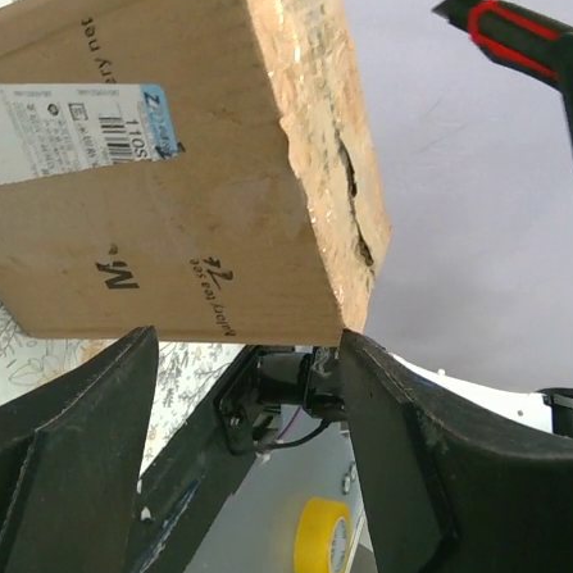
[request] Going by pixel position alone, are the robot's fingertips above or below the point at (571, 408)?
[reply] above
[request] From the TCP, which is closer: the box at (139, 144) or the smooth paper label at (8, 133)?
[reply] box
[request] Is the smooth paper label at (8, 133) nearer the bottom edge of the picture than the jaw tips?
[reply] no
